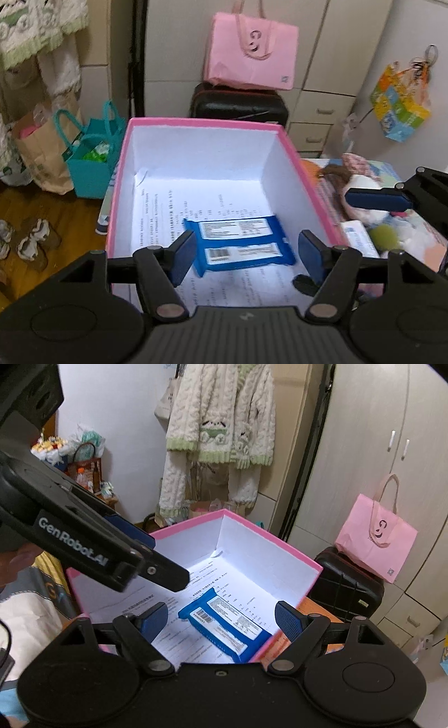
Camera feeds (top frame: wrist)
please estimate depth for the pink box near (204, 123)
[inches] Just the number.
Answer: 13.2
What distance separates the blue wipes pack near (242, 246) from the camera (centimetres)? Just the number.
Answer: 31.3
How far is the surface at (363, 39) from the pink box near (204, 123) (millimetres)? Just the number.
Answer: 1093
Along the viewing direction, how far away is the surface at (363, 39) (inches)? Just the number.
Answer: 37.9
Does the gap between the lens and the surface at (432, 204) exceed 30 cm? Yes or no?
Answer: No
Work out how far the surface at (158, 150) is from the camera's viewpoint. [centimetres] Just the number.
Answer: 35.4
